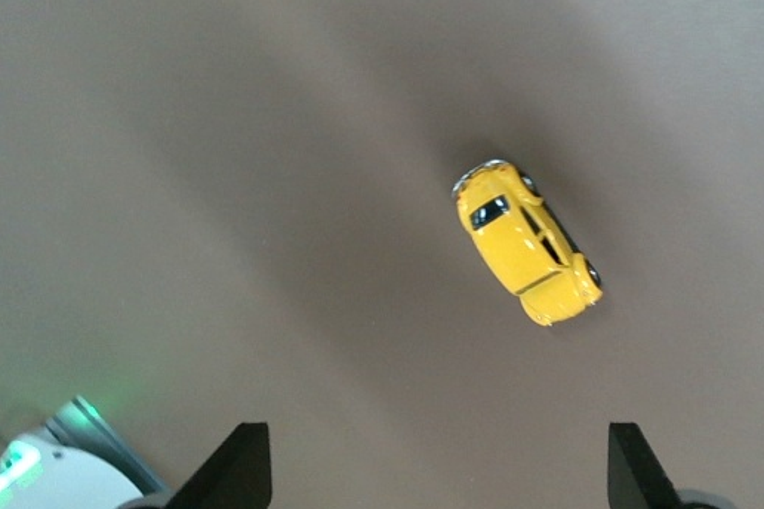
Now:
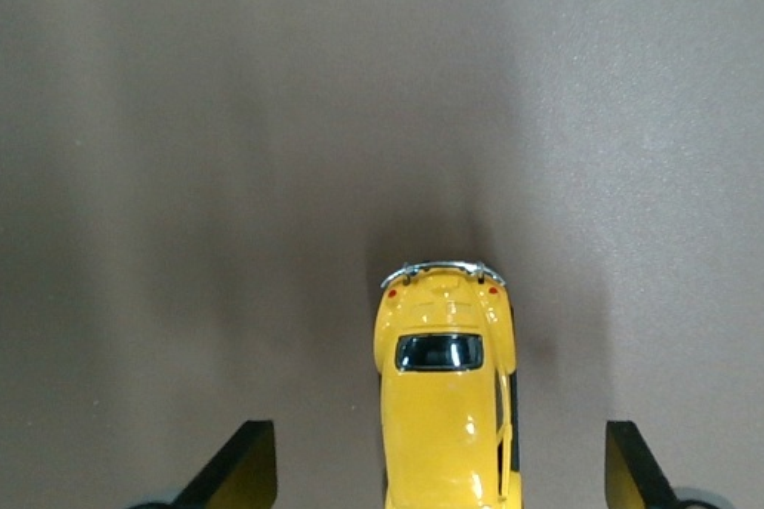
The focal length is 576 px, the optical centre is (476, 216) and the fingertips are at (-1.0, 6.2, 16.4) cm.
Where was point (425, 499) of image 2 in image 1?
[528, 284]
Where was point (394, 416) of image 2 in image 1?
[487, 251]
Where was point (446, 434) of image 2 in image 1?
[515, 248]
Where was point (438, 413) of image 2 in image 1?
[505, 240]
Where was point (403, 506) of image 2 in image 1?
[520, 293]
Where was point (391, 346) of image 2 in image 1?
[468, 221]
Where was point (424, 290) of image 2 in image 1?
[471, 187]
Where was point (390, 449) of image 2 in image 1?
[493, 268]
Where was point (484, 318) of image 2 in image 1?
[503, 185]
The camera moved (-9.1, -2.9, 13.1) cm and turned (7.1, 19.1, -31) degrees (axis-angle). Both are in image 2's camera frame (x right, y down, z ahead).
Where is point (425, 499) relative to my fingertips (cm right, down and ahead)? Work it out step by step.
Match in image 1: (528, 284)
Lens distortion: small
Corrected for the turn = (528, 284) rotated by (-7.1, -19.1, 31) degrees = (275, 324)
Disparity in y = 324 - 499 = -175 px
Pixels from centre = 324 - 216 = 108 px
Depth = (focal length × move down - pixels from centre × move ahead) / disparity = (576 × (-2.9) - 108 × 13.1) / (-175) = (-1670.4 - 1414.8) / (-175) = -3085.2 / (-175) = 17.6 cm
Right of the camera = (x - centre x) × depth / focal length = (425 - 476) × 17.6 / 576 = -1.6 cm
Down from the camera = (y - centre y) × depth / focal length = (499 - 216) × 17.6 / 576 = 8.6 cm
From the fingertips = (right, down, depth) - fingertips = (-1.6, 8.6, 17.6) - (-1.0, 6.2, 16.4) = (-0.6, 2.4, 1.2) cm
Would closing now pinch that exact spot? no
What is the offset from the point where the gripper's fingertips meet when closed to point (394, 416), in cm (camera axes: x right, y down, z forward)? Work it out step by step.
Match in image 1: (487, 251)
Lens distortion: small
Corrected for the turn = (487, 251) rotated by (-7.1, -19.1, 31) degrees = (255, 272)
Disparity in y = 272 - 416 = -144 px
Pixels from centre = 272 - 216 = 56 px
Depth = (focal length × move down - pixels from centre × move ahead) / disparity = (576 × (-2.9) - 56 × 13.1) / (-144) = (-1670.4 - 733.6) / (-144) = -2404 / (-144) = 16.7 cm
Right of the camera = (x - centre x) × depth / focal length = (394 - 476) × 16.7 / 576 = -2.4 cm
Down from the camera = (y - centre y) × depth / focal length = (416 - 216) × 16.7 / 576 = 5.8 cm
From the fingertips = (right, down, depth) - fingertips = (-2.4, 5.8, 16.7) - (-1.0, 6.2, 16.4) = (-1.4, -0.4, 0.3) cm
Would closing now pinch that exact spot? yes
